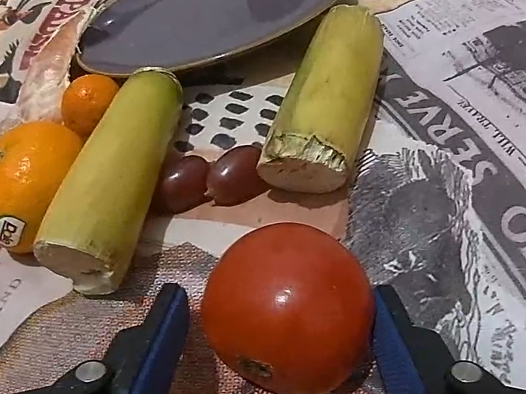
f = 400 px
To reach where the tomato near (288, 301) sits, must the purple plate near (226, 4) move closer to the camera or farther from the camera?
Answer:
closer
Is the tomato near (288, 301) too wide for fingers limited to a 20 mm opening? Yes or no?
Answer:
Yes
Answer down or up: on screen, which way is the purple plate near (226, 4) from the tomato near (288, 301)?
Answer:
up
